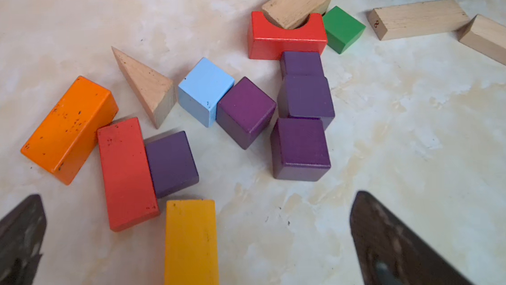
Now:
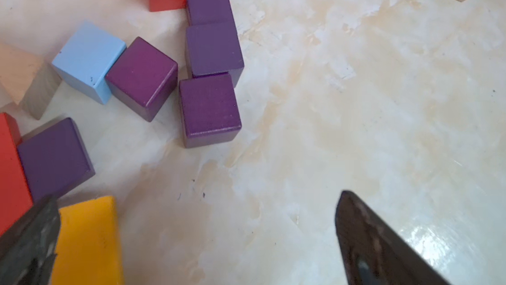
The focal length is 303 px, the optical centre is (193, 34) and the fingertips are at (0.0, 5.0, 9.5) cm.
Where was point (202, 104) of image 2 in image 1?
[296, 141]
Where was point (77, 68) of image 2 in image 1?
[196, 93]
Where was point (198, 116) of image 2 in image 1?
[292, 150]
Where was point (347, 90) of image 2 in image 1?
[433, 160]
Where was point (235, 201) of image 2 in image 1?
[317, 235]
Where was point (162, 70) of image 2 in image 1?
[264, 107]
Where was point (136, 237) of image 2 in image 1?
[229, 243]
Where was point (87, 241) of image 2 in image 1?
[194, 231]
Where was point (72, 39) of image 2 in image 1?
[194, 70]
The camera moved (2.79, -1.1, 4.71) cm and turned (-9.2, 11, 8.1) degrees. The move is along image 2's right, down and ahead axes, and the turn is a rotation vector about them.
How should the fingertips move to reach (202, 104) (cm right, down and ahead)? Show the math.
Same point in image 1: (296, 141)
Lens distortion: small
Without the rotation = (296, 141) rotated by (9.2, -11, -8.1) degrees = (241, 75)
Shift in x = 241 - 202 = 39 px
Pixels from centre = 241 - 193 = 48 px
Depth = (focal length * move right - pixels from centre * move ahead) / shift = (303 * 2.79 - 48 * 4.71) / 39 = (845.37 - 226.08) / 39 = 619.29 / 39 = 15.9 cm
Right of the camera ≈ 0.5 cm
Down from the camera ≈ 3.4 cm
Offset = (right, down, depth) - fingertips = (0.5, 3.4, 15.9) - (0.0, 5.0, 9.5) = (0.5, -1.6, 6.4) cm
Would closing now pinch that exact spot? no
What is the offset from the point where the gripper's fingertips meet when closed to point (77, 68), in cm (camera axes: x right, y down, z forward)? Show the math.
Same point in image 1: (196, 93)
Lens distortion: small
Without the rotation = (196, 93) rotated by (9.2, -11, -8.1) degrees = (143, 47)
Shift in x = 143 - 77 = 66 px
Pixels from centre = 143 - 193 = -50 px
Depth = (focal length * move right - pixels from centre * move ahead) / shift = (303 * 2.79 - (-50) * 4.71) / 66 = (845.37 - (-235.5)) / 66 = 1080.87 / 66 = 16.4 cm
Right of the camera = (x - centre x) * depth / focal length = (77 - 193) * 16.4 / 303 = -6.3 cm
Down from the camera = (y - centre y) * depth / focal length = (68 - 34) * 16.4 / 303 = 1.8 cm
Offset = (right, down, depth) - fingertips = (-6.3, 1.8, 16.4) - (0.0, 5.0, 9.5) = (-6.3, -3.2, 6.9) cm
Would closing now pinch that exact spot? no
